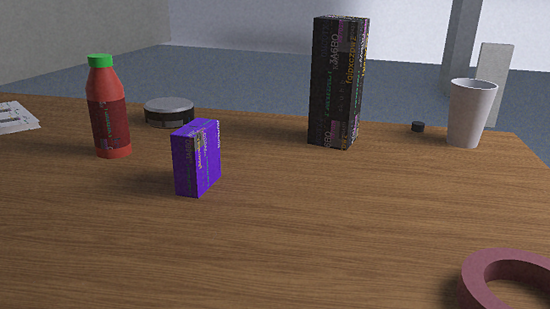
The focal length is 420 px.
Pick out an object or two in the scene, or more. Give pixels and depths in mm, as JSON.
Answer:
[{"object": "can", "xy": [169, 113], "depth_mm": 735}, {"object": "box", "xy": [336, 80], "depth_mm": 638}, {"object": "cup", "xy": [469, 111], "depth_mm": 664}]

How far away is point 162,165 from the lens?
61.2 centimetres

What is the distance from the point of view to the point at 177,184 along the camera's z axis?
52.5 centimetres

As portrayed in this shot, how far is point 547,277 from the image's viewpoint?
36.3 centimetres

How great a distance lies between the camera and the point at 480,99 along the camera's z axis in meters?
0.650

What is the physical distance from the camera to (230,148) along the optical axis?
2.212 feet

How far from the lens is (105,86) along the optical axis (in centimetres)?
59.2

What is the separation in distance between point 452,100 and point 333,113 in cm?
20.7

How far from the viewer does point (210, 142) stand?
1.759 ft

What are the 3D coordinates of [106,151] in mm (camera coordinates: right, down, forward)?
(-238, -4, 625)

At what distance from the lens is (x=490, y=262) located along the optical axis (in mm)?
370

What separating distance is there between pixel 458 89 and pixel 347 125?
0.634ft

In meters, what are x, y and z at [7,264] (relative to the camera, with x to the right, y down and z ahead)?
(-0.245, 0.102, 0.409)
